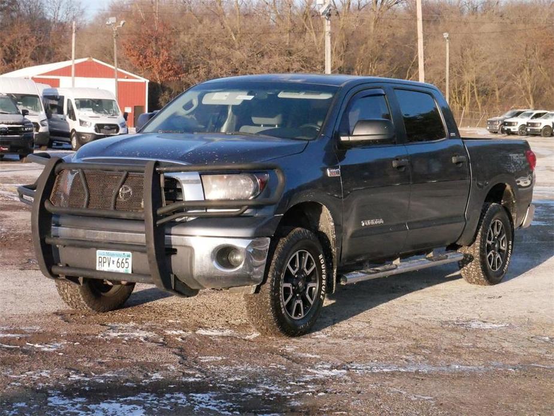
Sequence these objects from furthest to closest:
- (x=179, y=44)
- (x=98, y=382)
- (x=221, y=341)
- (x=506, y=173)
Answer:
(x=179, y=44)
(x=506, y=173)
(x=221, y=341)
(x=98, y=382)

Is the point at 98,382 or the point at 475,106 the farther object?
the point at 475,106

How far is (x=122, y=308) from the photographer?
748 cm

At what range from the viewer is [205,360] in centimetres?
580

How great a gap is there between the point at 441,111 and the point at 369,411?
4.41m

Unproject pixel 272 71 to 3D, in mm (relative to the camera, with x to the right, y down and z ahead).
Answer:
(-303, -9850, 66812)

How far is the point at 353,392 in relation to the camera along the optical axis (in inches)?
205

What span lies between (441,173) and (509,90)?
242 ft

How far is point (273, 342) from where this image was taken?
6.38 metres

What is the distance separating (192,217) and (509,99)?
3008 inches

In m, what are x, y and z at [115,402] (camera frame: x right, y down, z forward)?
(-0.85, 1.02, 4.87)

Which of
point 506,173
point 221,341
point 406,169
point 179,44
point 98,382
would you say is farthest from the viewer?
point 179,44

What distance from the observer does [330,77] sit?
777 centimetres

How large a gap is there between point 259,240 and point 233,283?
1.10 ft

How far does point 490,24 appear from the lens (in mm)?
78125

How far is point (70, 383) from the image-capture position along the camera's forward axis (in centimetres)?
519

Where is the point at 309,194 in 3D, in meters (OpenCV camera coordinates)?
(0.23, -0.10, 6.56)

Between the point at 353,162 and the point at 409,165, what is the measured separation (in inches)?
33.2

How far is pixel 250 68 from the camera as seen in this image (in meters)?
70.2

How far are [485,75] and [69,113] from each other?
170 ft

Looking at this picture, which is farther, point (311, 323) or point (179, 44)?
point (179, 44)

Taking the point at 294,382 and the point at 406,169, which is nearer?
the point at 294,382

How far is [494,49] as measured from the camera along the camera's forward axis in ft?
249
